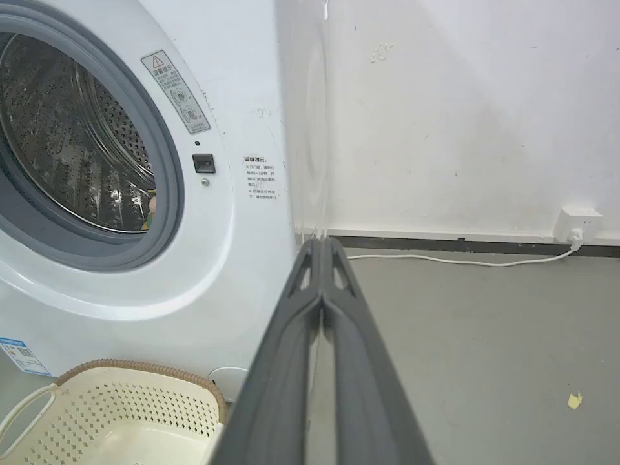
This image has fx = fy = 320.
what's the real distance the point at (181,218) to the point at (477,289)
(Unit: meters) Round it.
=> The segment joining the point at (181,218) and the point at (477,289) has a length of 0.76 metres.
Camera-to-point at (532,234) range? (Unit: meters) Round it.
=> Judging by eye, the point at (532,234) is 0.90 metres from the camera.
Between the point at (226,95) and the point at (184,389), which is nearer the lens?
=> The point at (184,389) and the point at (226,95) differ in depth, and the closer of them is the point at (226,95).
